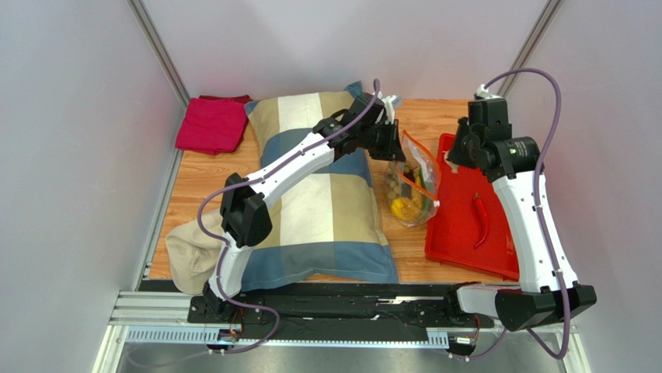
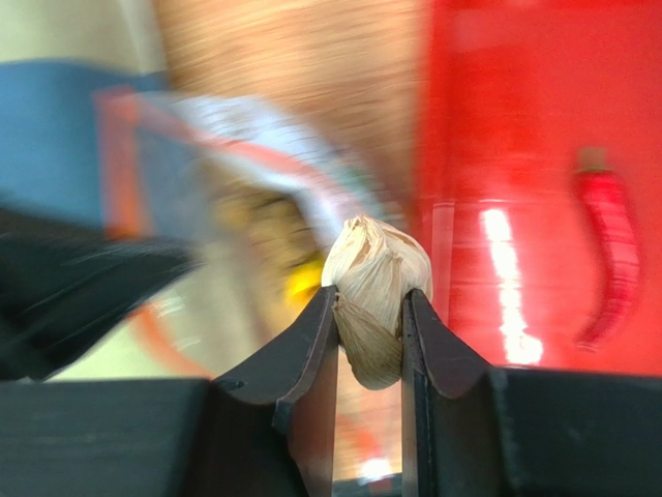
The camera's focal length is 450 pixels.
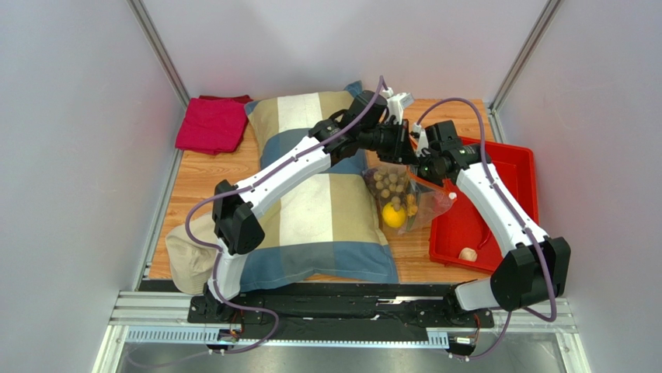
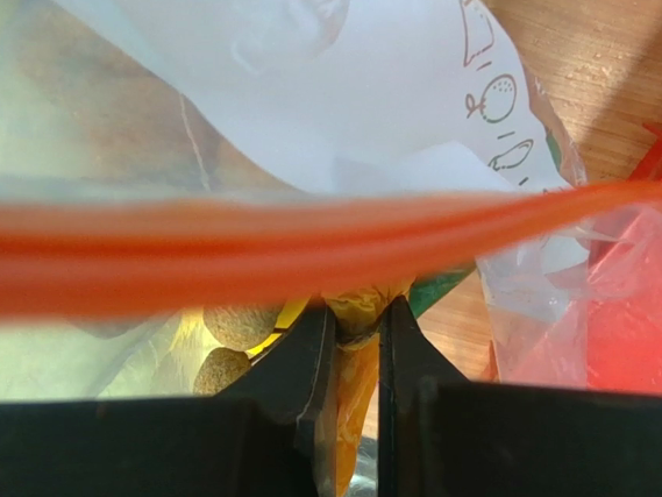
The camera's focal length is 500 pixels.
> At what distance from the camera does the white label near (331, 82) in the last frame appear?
12.1 centimeters
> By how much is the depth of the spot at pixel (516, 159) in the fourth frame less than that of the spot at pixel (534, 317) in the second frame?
27.2 centimeters
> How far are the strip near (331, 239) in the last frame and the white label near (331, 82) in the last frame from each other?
3.8 centimeters
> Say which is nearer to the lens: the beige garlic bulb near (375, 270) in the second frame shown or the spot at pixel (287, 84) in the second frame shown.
the beige garlic bulb near (375, 270) in the second frame shown
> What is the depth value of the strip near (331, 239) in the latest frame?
11.7 centimeters
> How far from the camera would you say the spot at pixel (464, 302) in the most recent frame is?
30.7 centimeters
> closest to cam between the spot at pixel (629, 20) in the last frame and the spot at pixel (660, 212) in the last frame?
the spot at pixel (660, 212) in the last frame
